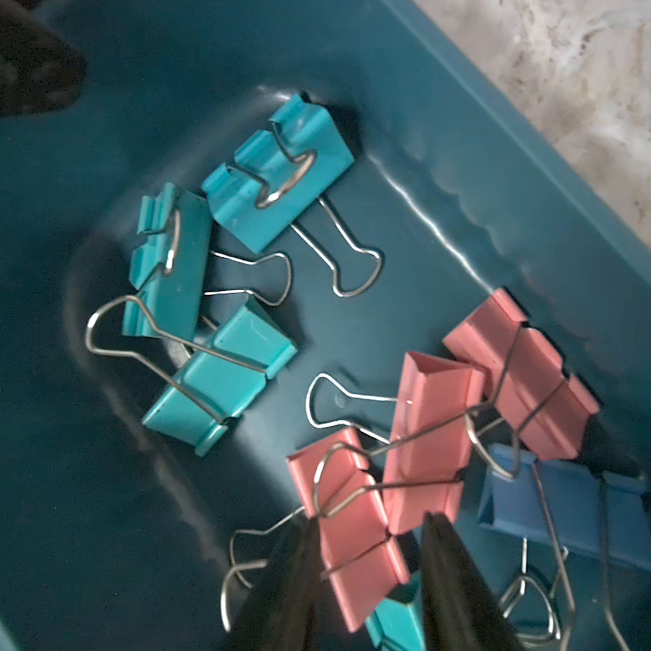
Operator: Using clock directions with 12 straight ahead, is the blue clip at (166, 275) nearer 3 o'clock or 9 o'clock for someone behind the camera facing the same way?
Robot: 9 o'clock
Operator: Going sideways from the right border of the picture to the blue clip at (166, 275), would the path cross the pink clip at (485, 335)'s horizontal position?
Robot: yes
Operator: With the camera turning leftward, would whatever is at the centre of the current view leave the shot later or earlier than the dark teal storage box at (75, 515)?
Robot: earlier
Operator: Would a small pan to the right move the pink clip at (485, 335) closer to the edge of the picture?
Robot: no
